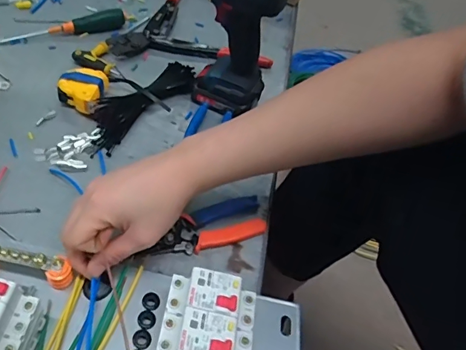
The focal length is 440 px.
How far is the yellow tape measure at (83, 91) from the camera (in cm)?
63.0
